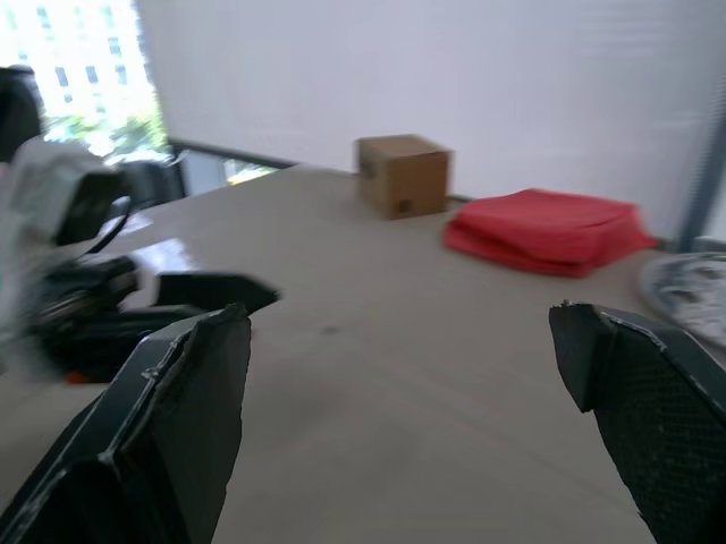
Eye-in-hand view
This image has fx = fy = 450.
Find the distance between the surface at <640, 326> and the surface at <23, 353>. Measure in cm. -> About 24.5 cm
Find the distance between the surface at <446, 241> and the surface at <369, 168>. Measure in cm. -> About 20.8 cm
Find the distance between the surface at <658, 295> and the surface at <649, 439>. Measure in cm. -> About 42.8 cm
